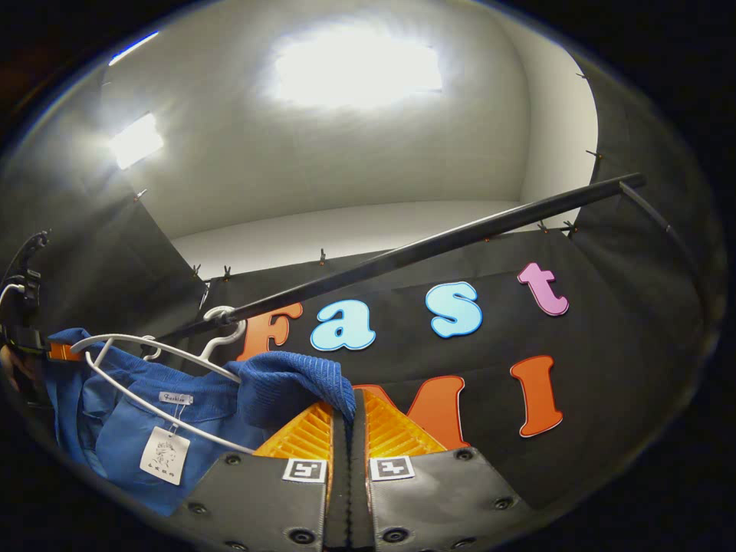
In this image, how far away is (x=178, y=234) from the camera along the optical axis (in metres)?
2.19

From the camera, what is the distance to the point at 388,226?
1.95 metres

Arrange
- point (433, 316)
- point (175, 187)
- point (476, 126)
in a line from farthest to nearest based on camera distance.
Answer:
point (175, 187)
point (476, 126)
point (433, 316)

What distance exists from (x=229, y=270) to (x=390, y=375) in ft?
3.46

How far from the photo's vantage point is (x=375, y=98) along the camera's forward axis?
1.28 m

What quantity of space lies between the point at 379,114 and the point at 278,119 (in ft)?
2.37

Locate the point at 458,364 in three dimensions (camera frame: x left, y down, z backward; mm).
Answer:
(-277, 296, -661)

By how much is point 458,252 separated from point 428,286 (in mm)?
245

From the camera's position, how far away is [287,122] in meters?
1.39

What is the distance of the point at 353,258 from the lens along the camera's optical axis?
111.8 centimetres

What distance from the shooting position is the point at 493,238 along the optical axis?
3.386 ft

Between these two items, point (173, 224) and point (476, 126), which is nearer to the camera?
point (476, 126)

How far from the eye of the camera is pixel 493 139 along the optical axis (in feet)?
4.89

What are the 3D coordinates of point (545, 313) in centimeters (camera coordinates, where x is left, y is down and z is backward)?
(-64.0, 14.3, -70.6)

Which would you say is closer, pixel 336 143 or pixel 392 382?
pixel 392 382

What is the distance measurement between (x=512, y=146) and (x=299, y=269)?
1.98m

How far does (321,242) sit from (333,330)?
110.9 centimetres

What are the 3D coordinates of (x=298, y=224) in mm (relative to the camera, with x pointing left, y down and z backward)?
(590, -510, -2026)

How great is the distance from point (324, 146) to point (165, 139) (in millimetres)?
1428

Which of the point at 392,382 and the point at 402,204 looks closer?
the point at 392,382

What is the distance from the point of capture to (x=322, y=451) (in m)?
0.07

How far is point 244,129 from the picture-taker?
137.4 centimetres

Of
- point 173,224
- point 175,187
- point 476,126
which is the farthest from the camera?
point 173,224
